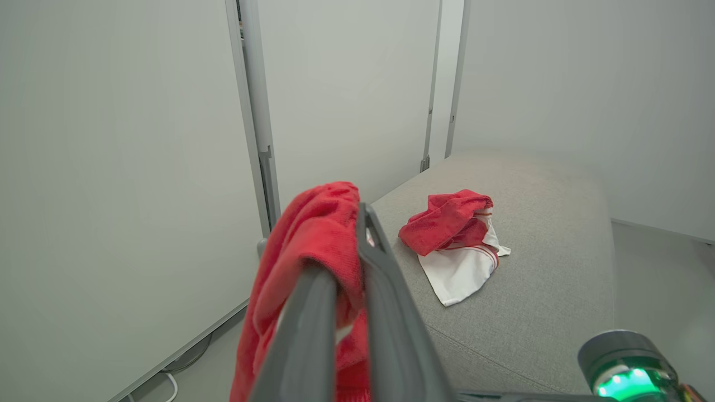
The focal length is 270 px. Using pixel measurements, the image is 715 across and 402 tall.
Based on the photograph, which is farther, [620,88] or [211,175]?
[620,88]

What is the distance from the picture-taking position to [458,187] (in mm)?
800

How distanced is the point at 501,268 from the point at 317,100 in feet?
2.138

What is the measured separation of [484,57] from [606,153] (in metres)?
0.670

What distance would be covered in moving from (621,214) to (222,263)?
1636mm

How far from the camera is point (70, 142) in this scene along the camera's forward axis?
413 mm

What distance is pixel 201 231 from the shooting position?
0.630m

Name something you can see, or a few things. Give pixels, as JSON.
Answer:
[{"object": "cloth", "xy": [313, 240]}]

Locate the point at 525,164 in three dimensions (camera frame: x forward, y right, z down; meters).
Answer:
(1.000, 0.621, -0.103)

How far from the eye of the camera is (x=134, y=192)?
0.503 metres

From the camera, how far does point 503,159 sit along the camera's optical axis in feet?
3.458

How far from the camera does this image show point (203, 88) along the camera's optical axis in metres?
0.561

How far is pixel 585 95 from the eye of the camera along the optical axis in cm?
109.5

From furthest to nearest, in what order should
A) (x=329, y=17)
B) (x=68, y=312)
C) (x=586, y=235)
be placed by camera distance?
(x=329, y=17)
(x=586, y=235)
(x=68, y=312)

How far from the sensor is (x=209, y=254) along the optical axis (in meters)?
0.660

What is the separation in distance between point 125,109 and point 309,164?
1.563 feet

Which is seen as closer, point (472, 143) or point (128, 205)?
point (128, 205)

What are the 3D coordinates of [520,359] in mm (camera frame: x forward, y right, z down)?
(342, 211, 217)
